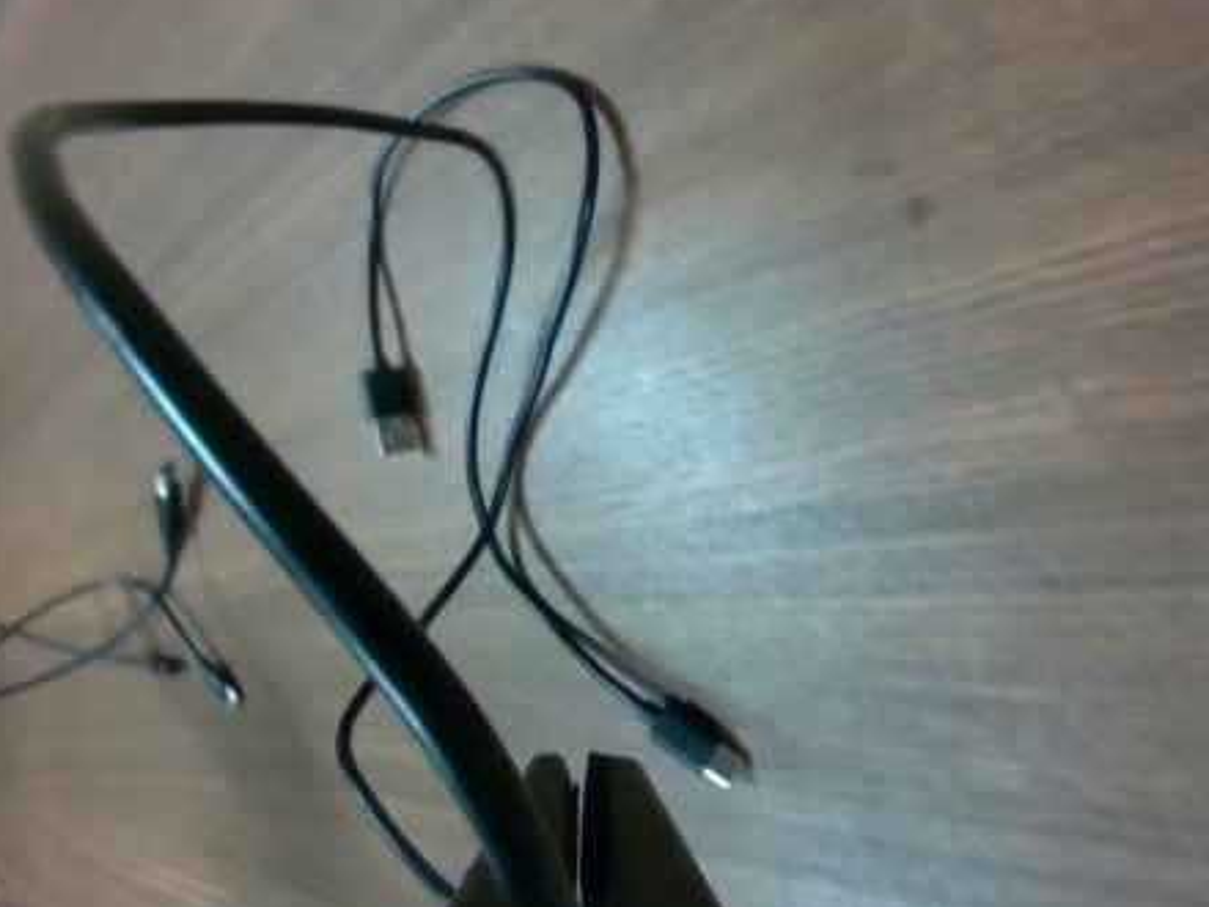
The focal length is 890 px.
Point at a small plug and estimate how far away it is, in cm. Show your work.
Pixel: (388, 380)
Opposite edges: (385, 363), (401, 453)
Size in pixels = sqrt((401 - 385)**2 + (453 - 363)**2) = 91 px
True size ~ 2.9 cm
Depth = focal length * true size / size in pixels = 890 * 2.9 / 91 = 28.4 cm
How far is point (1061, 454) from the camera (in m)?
0.157
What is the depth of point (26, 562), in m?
0.590
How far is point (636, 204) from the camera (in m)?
0.218
